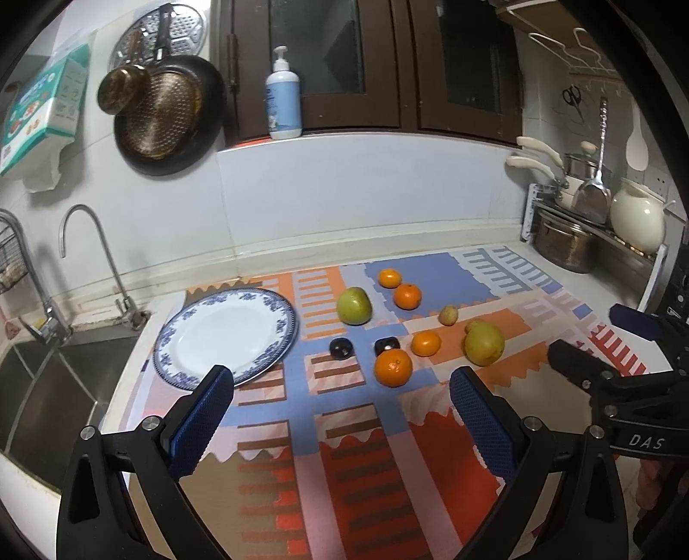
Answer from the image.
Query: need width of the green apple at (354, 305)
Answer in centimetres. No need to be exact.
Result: 5 cm
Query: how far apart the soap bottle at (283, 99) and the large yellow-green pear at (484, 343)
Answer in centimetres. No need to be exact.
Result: 48 cm
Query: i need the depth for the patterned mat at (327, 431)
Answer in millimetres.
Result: 225 mm
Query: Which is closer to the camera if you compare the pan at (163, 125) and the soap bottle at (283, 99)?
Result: the pan
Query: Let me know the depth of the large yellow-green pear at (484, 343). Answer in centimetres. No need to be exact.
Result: 26 cm
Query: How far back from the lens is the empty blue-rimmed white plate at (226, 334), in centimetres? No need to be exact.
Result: 35 cm
